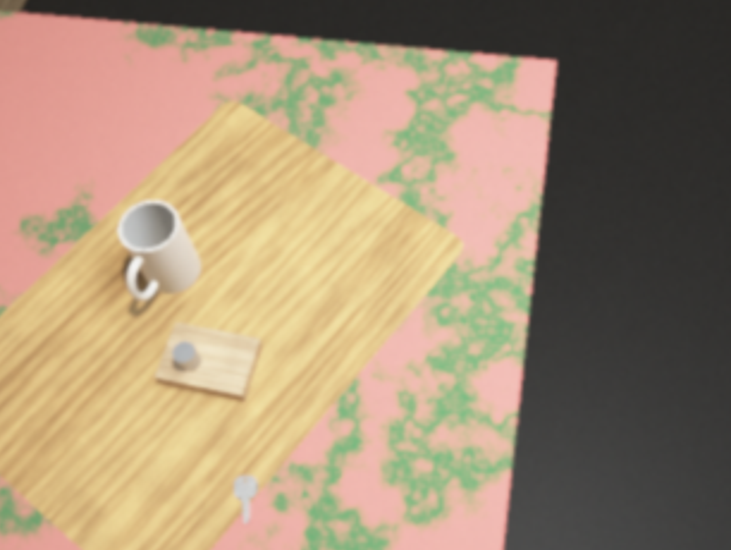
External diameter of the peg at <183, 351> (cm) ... 2.6 cm
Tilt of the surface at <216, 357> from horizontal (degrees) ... 0°
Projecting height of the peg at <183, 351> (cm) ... 2.8 cm
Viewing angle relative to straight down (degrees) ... 30°
